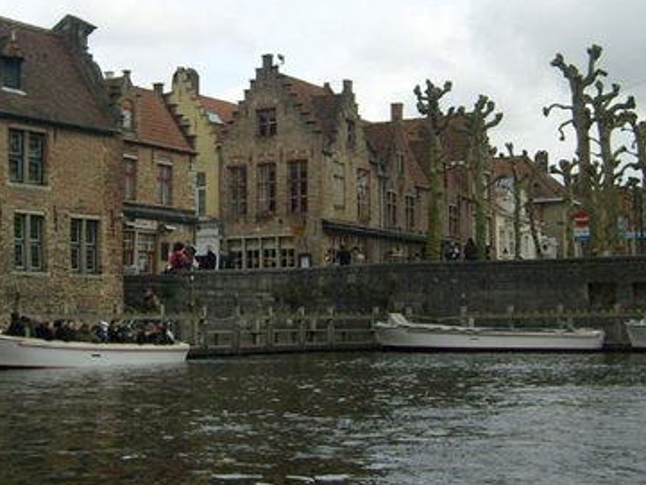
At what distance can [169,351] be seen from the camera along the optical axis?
33.2 metres

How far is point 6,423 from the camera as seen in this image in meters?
17.0

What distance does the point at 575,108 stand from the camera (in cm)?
4530

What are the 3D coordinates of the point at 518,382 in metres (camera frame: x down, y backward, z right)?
(2.99, -26.75, 4.18)

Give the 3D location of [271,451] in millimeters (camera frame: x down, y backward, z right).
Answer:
(2440, -14314, -612)

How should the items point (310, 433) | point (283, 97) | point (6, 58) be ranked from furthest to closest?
1. point (283, 97)
2. point (6, 58)
3. point (310, 433)

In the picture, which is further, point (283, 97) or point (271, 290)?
point (283, 97)

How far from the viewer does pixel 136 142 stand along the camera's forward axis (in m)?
48.0

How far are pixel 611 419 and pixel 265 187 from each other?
41.1 meters

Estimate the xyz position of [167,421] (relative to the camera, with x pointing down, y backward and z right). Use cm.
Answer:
(260, -1770, -227)

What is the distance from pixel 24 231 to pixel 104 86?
7160 mm

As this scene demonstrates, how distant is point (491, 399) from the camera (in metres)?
21.9

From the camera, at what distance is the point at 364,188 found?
6127cm

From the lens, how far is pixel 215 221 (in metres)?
59.6

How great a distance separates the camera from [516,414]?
19.3 m

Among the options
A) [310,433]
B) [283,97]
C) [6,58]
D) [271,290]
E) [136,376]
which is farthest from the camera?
[283,97]

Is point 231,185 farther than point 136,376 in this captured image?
Yes

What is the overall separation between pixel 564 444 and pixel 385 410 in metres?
4.88

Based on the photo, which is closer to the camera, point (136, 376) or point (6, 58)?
point (136, 376)

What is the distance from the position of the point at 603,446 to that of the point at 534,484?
127 inches

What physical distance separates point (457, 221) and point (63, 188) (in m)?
38.4

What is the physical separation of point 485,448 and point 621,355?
25359 millimetres

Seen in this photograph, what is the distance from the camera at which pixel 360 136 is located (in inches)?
2403
